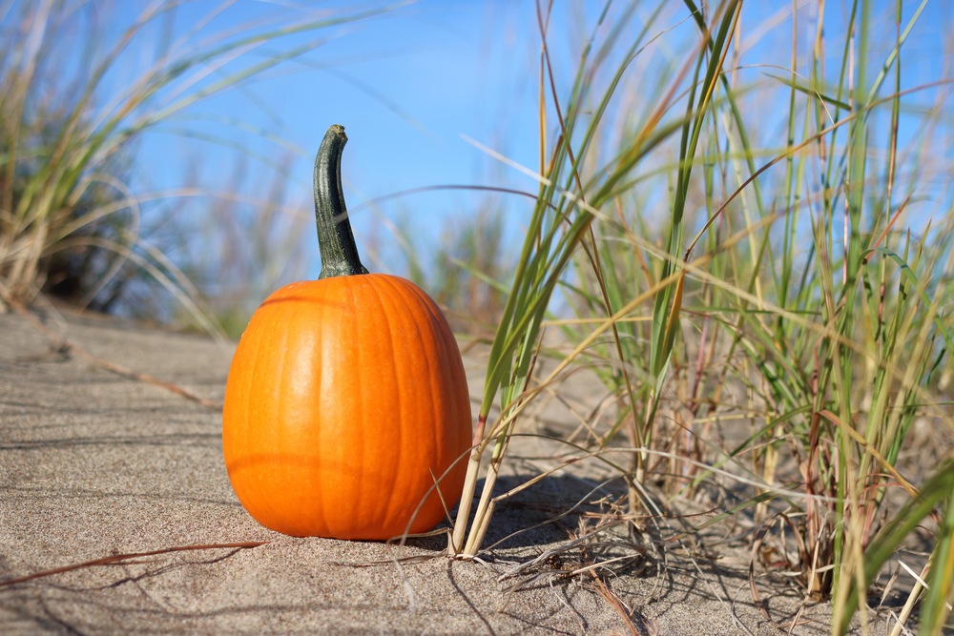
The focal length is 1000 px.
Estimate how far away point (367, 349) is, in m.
0.561
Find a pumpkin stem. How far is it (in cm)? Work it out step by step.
Position in the image: (334, 210)
Edges: (328, 130), (340, 275)
Span in the image = sqrt((340 - 328)^2 + (275 - 130)^2) = 145 px
True span ≈ 8.9 cm
Distance = focal length * true span / span in the image = 1000 * 8.9 / 145 = 61.4 cm
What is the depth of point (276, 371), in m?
0.565
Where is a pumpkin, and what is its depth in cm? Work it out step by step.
Position in the image: (345, 397)
Edges: (334, 128), (351, 537)
Span in the image = sqrt((351 - 334)^2 + (537 - 128)^2) = 409 px
True span ≈ 23.2 cm
Distance = focal length * true span / span in the image = 1000 * 23.2 / 409 = 56.7 cm
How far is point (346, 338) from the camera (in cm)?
56.0
